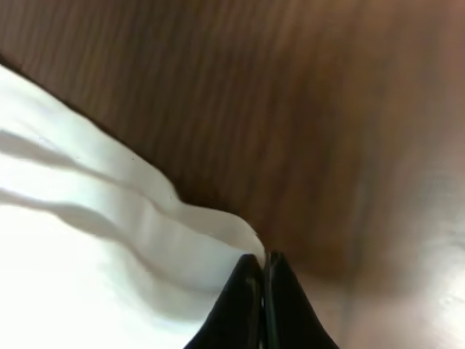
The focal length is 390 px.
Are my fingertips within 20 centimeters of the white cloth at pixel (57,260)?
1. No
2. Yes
2. Yes
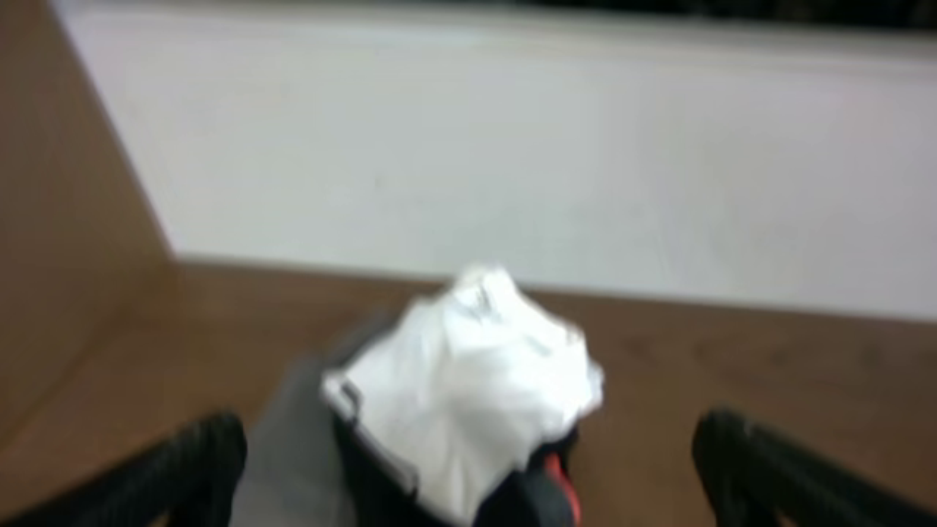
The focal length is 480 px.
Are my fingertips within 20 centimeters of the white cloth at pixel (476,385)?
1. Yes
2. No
2. No
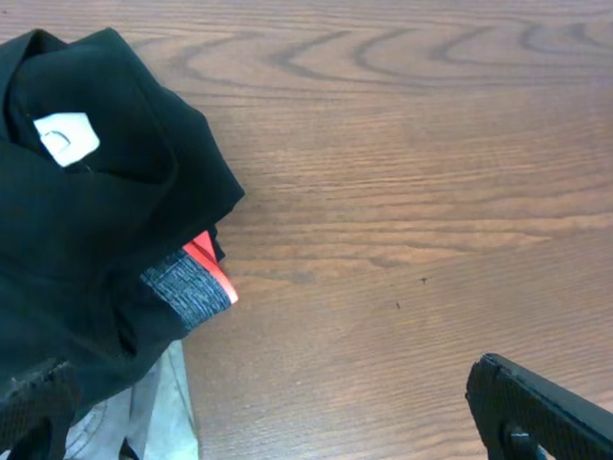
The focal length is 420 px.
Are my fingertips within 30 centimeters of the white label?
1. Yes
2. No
1. Yes
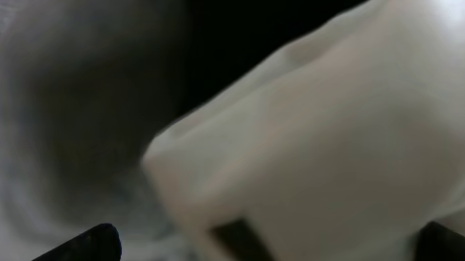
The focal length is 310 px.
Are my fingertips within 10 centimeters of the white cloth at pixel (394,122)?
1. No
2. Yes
2. Yes
